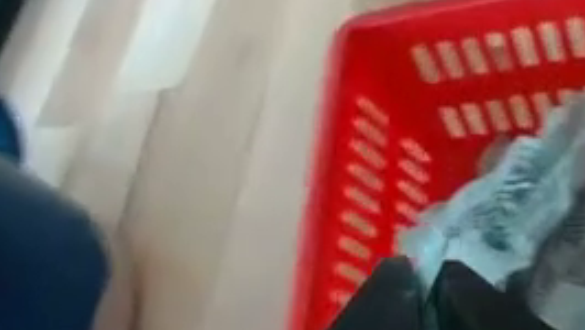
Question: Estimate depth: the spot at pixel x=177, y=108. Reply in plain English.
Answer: Estimated at 30.4 centimeters.

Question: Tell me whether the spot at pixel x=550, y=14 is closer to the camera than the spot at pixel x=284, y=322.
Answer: yes

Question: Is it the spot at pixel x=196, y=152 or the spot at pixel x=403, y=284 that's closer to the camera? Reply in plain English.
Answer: The spot at pixel x=403, y=284 is closer to the camera.

